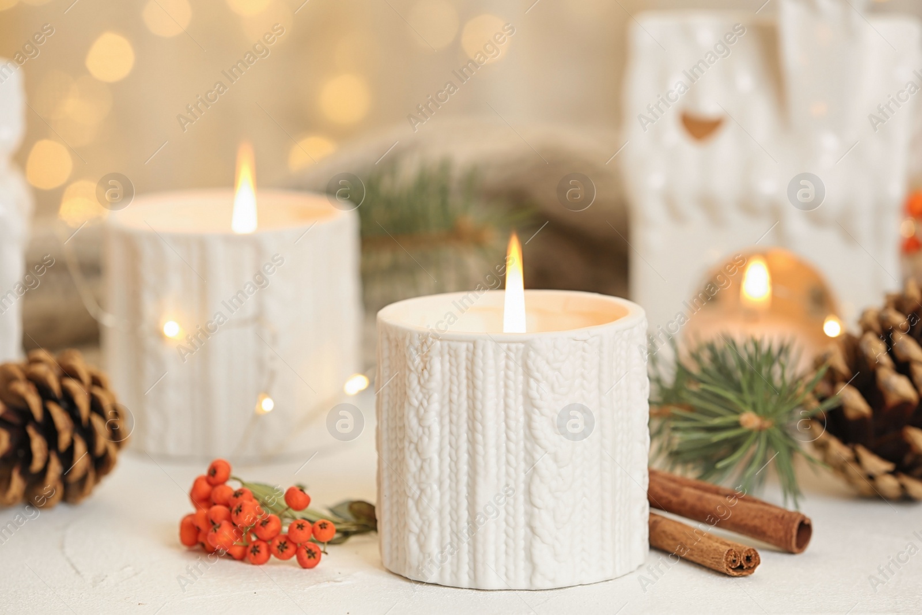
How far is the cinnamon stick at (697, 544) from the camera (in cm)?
74.5
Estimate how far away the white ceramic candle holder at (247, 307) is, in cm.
85.8
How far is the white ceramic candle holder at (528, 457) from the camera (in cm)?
72.5
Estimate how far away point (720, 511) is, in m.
0.765
